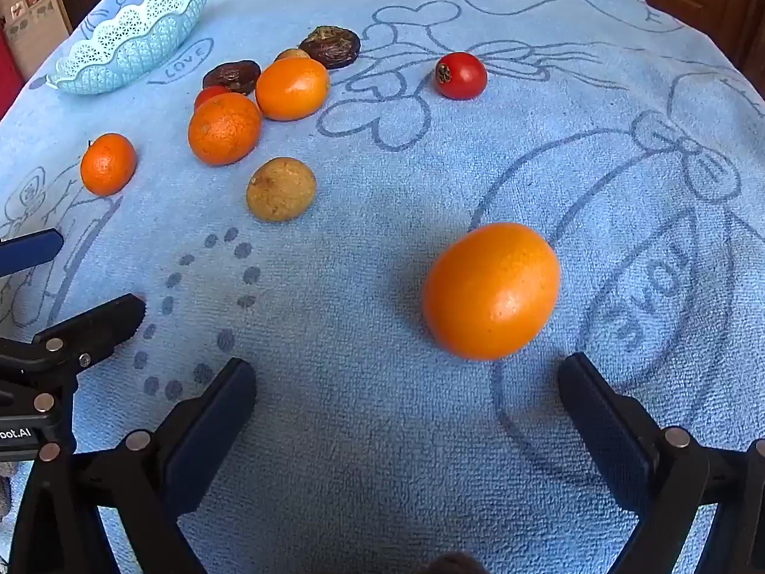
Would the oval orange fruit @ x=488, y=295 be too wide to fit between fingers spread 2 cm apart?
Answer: Yes
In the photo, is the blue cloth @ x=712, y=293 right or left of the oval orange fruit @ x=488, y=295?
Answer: Right
